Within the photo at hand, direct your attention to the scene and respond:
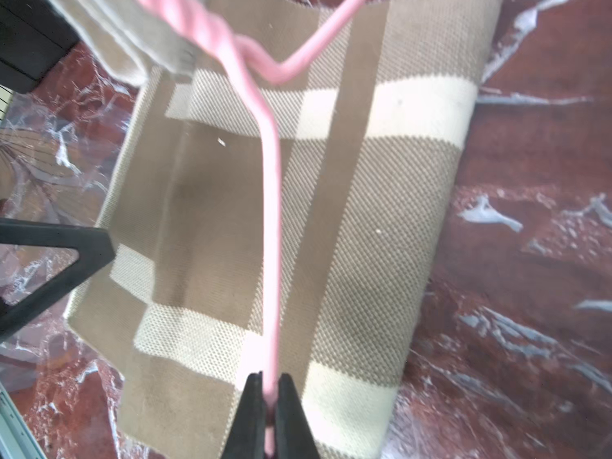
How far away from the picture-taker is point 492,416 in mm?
142

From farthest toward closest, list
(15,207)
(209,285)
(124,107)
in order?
(15,207), (124,107), (209,285)

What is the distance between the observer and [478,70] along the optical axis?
0.15 m

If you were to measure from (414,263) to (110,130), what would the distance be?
0.33 m

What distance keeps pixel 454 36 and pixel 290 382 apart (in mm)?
172

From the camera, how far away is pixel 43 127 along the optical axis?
1.092ft

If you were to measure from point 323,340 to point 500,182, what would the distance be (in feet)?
0.39

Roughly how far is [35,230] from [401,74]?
19.7 cm

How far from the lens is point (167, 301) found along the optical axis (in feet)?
0.58

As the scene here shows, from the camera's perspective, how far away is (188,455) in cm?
15.7

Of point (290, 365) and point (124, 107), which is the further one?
point (124, 107)

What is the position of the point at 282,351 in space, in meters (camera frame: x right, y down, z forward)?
(-0.014, 0.063, 0.151)

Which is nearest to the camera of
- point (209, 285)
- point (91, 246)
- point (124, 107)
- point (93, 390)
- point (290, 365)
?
point (91, 246)

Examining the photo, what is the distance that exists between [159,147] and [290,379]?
0.23 meters

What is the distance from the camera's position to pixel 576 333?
140 millimetres

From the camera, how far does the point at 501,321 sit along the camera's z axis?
0.15 metres

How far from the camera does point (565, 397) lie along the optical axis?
0.14m

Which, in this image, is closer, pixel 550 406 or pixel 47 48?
pixel 550 406

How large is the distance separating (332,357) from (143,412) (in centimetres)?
13.5

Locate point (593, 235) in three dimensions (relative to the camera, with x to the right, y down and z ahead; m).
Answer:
(0.128, 0.003, 0.145)

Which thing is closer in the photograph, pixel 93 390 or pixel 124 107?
pixel 93 390

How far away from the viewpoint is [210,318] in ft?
0.57

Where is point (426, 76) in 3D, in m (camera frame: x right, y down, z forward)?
(0.061, -0.074, 0.153)
